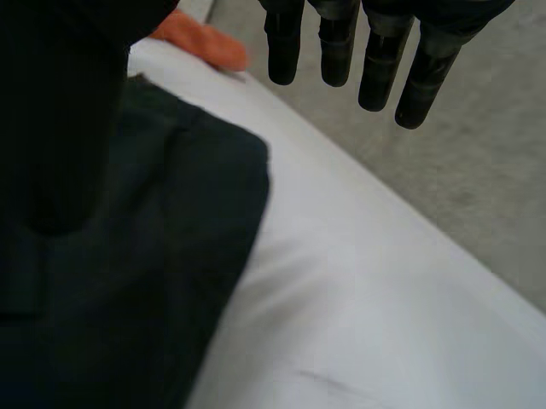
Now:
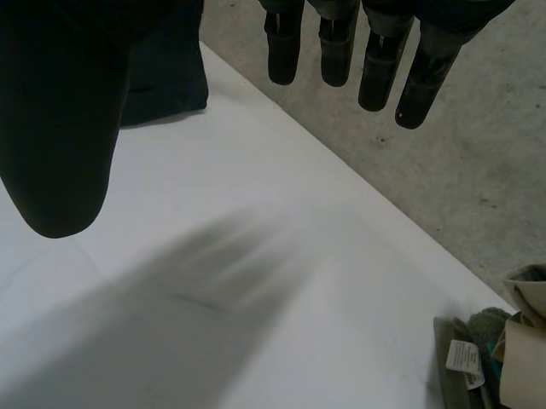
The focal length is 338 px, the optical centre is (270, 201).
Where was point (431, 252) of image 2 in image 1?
[529, 320]
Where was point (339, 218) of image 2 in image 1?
[430, 282]
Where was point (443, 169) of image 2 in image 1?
[537, 228]
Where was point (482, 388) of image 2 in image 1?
out of view
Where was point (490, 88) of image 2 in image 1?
out of view
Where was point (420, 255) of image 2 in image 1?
[517, 324]
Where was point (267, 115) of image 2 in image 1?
[346, 171]
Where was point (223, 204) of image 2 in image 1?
[326, 271]
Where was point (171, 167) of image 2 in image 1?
[277, 234]
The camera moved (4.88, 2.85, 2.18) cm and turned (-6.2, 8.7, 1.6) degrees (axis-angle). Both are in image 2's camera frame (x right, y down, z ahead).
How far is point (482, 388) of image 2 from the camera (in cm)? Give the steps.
Same point in image 1: out of view, so can't triangulate
Estimated depth ≈ 27.3 cm
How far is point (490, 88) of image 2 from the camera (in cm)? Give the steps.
Same point in image 1: out of view, so can't triangulate
Estimated depth ≈ 53.1 cm
